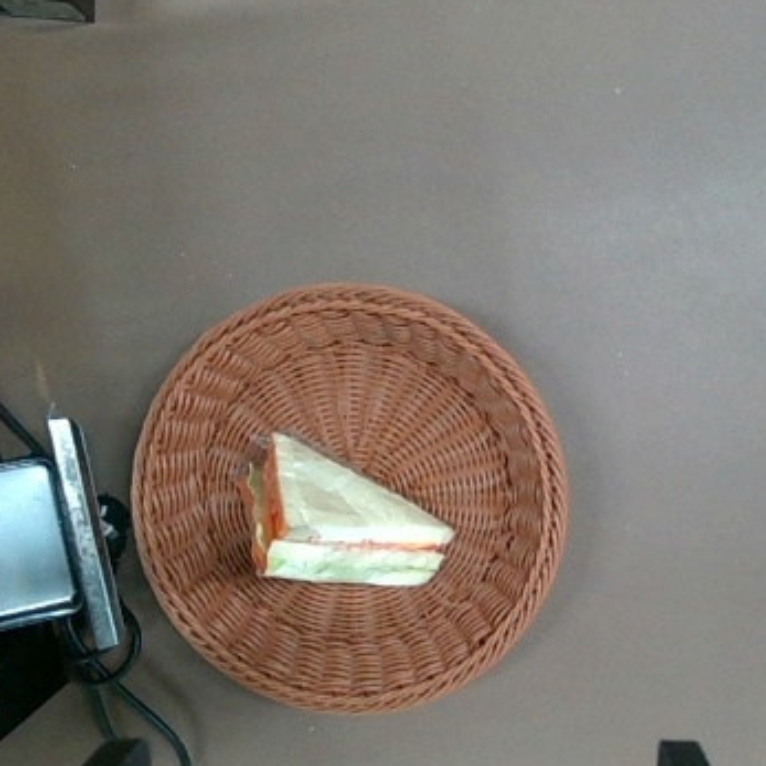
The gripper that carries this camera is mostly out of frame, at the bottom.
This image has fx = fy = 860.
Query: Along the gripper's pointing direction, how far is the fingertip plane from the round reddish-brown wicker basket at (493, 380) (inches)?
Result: 17 inches
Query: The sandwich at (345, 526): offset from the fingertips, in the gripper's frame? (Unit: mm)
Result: left 65 millimetres, down 36 millimetres and forward 358 millimetres
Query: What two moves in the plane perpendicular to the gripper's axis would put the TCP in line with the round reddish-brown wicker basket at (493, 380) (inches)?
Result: right 1 inch, up 2 inches
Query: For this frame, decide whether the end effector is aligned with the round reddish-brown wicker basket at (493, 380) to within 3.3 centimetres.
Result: no
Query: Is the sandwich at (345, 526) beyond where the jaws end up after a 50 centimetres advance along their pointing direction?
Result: no
